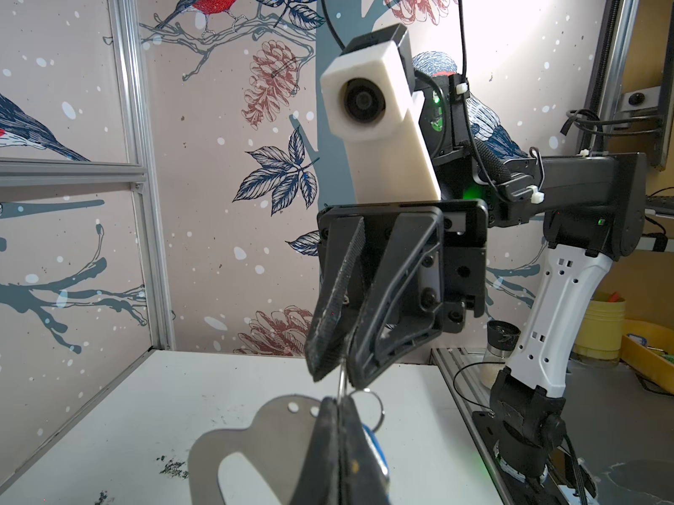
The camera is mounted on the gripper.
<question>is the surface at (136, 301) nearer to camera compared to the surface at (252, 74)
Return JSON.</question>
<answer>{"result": false}</answer>
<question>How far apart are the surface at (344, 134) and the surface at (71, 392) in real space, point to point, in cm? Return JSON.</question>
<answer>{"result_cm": 71.6}</answer>
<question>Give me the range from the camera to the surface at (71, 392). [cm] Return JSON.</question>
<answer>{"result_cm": 54.2}</answer>
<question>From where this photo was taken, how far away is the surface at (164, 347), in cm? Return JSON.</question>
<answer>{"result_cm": 76.7}</answer>
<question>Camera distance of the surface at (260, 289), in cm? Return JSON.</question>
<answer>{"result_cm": 73.8}</answer>
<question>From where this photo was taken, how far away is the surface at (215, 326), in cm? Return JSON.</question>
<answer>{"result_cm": 77.5}</answer>
